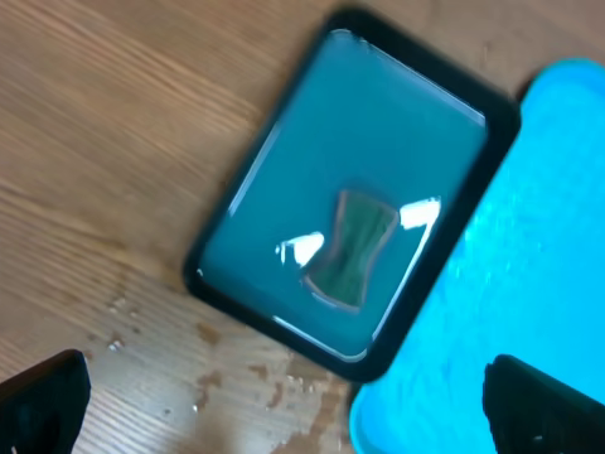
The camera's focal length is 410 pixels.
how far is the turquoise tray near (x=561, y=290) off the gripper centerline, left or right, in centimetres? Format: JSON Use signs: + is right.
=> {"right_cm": 25.5}
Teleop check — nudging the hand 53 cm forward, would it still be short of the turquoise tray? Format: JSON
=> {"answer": false}
